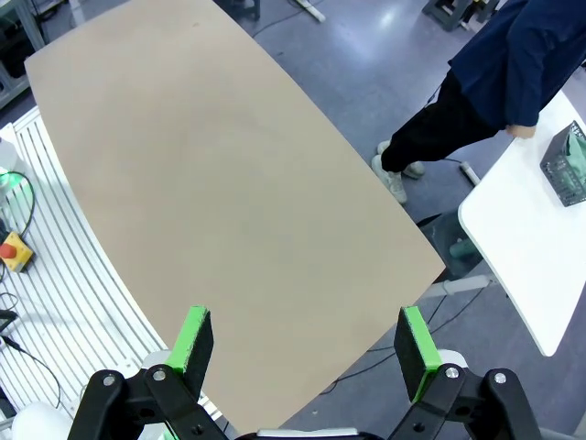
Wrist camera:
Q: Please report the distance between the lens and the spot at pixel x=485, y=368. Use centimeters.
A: 164.5 centimeters
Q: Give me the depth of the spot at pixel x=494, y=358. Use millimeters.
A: 1675 millimeters
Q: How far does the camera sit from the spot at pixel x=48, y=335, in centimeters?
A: 64.1 centimeters
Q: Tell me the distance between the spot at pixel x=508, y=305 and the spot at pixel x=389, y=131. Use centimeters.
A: 136.3 centimeters
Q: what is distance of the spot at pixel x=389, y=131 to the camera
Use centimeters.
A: 193.6 centimeters
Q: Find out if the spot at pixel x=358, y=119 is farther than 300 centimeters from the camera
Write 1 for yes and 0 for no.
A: 0
